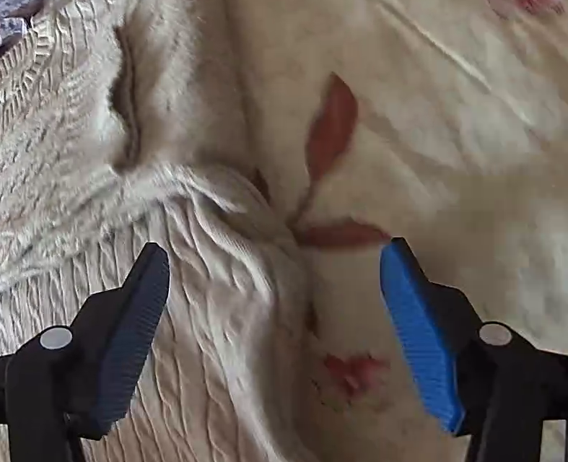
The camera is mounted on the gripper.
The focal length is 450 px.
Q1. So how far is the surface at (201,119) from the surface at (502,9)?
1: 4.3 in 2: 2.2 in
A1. 1

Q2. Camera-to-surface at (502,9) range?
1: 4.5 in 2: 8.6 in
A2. 1

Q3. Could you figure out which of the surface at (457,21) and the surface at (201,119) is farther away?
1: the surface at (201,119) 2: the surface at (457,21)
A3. 1

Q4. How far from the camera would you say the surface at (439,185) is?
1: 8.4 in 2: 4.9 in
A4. 2

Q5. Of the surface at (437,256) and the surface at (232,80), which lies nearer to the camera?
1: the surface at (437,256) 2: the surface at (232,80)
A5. 1

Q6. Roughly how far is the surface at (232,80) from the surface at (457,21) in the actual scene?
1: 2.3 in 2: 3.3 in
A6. 2

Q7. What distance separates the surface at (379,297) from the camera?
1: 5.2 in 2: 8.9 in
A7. 1

